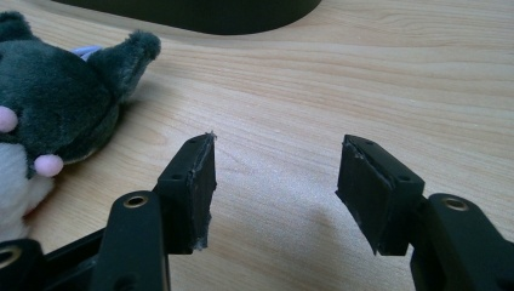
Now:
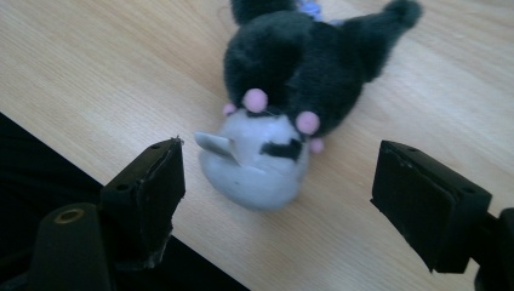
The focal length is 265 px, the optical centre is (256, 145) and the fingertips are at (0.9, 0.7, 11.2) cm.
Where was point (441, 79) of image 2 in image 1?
[217, 100]
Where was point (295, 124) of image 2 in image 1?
out of view
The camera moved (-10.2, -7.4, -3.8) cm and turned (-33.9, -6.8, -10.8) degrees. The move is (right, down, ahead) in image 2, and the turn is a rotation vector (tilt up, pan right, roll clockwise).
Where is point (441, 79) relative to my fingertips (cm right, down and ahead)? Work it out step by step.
Match in image 1: (217, 100)
Lens distortion: small
With the camera's turn undone = (217, 100) rotated by (33.9, 6.8, 10.8) degrees = (272, -111)
Disparity in y = -111 - 79 = -190 px
Pixels from centre = -111 - 145 = -256 px
Depth = (focal length * move down - pixels from centre * move ahead) / disparity = (265 * (-7.4) - (-256) * (-3.8)) / (-190) = (-1961 - 972.8) / (-190) = -2933.8 / (-190) = 15.4 cm
Right of the camera: about 10.9 cm
Down from the camera: about -3.9 cm
From the fingertips = (right, down, depth) - fingertips = (10.9, -3.9, 15.4) - (0.9, 0.7, 11.2) = (10.0, -4.6, 4.2) cm
Would closing now pinch that exact spot? no
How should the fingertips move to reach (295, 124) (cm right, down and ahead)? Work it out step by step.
Match in image 1: out of view, so can't triangulate
Estimated depth: about 12.0 cm
Right of the camera = (x - centre x) * depth / focal length = (295 - 256) * 12.0 / 265 = 1.8 cm
Down from the camera = (y - centre y) * depth / focal length = (124 - 145) * 12.0 / 265 = -1.0 cm
From the fingertips = (right, down, depth) - fingertips = (1.8, -1.0, 12.0) - (0.9, 0.7, 11.2) = (0.9, -1.7, 0.8) cm
Would closing now pinch that exact spot? maybe
